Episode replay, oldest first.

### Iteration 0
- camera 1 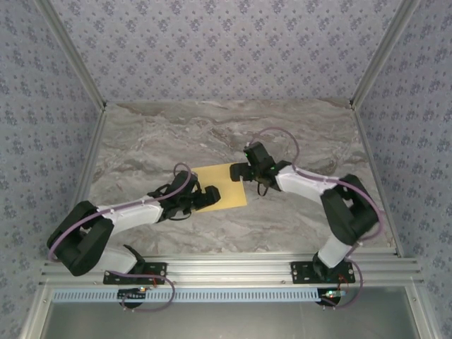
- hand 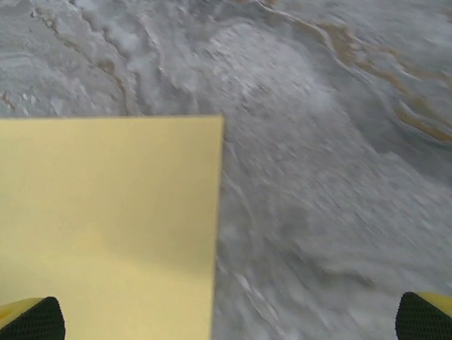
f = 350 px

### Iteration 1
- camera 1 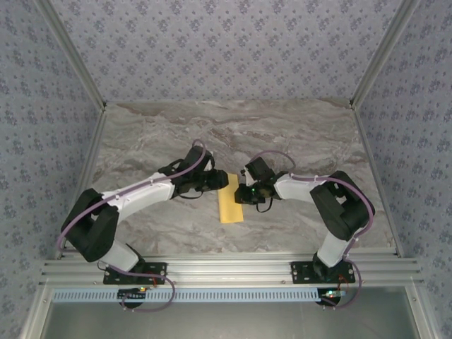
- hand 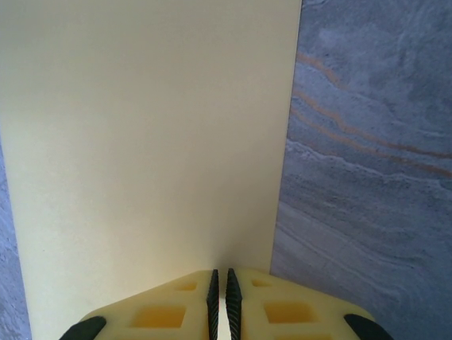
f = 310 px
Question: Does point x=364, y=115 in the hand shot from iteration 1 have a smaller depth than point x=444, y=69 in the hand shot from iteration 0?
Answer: yep

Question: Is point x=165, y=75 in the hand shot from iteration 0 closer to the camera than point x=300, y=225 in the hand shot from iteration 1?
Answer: nope

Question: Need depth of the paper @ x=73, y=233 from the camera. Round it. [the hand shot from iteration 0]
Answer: 17 centimeters

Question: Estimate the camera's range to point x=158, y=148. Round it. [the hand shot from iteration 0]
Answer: 17 centimeters

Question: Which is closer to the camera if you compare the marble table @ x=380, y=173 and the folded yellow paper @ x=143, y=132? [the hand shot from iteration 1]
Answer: the marble table

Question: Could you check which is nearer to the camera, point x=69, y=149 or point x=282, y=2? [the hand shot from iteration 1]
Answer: point x=282, y=2

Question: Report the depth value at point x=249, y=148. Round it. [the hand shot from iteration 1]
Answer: 8 centimeters

